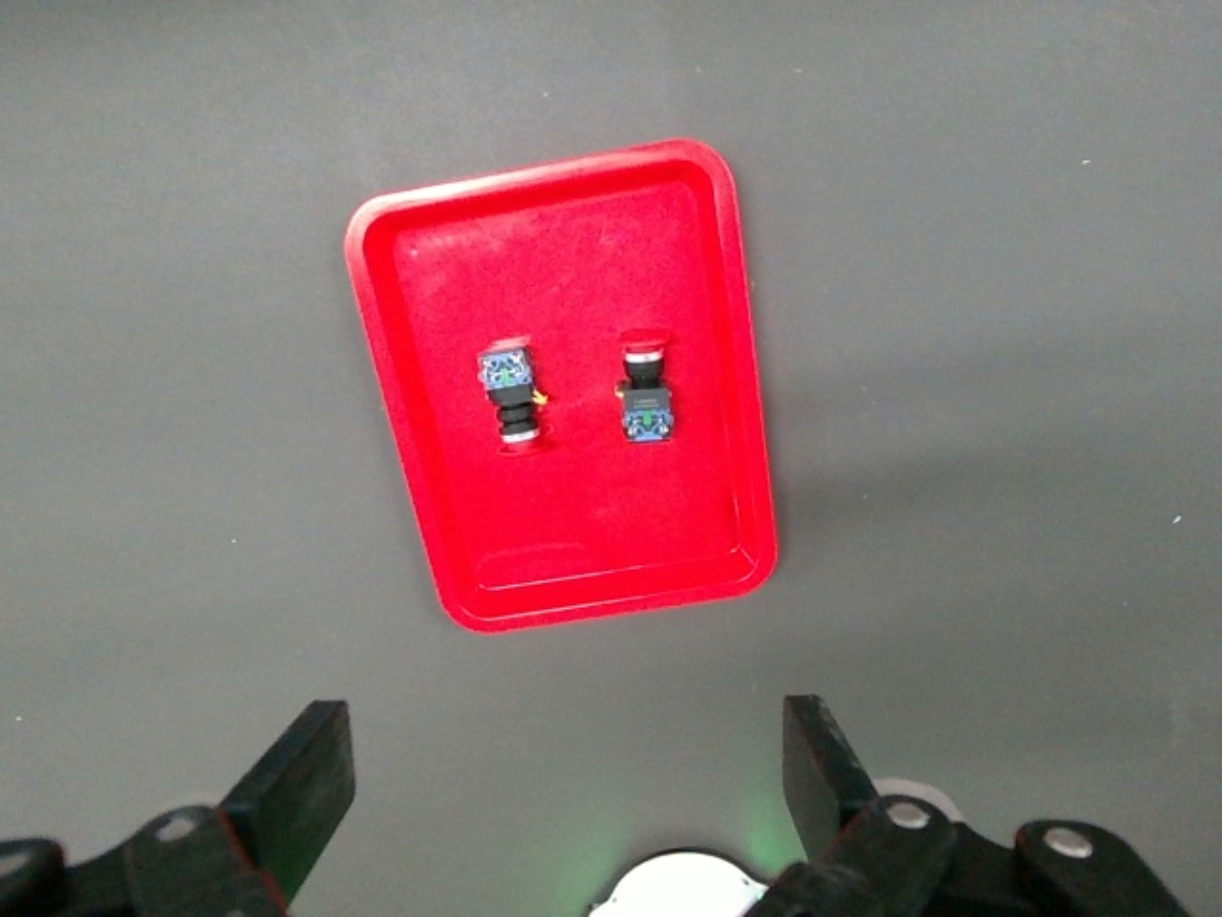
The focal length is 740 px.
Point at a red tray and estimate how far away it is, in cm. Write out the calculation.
Position in the image: (575, 253)
Edge pixels: (530, 169), (614, 612)
Size in pixels = √((614 − 530)² + (612 − 169)²) = 451 px
Physical size ≈ 33.2 cm
Distance from the camera = focal length × physical size ÷ size in pixels = 740 × 33.2 ÷ 451 = 54.5 cm
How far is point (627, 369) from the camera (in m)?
0.52
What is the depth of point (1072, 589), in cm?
60.3
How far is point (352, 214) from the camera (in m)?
0.51
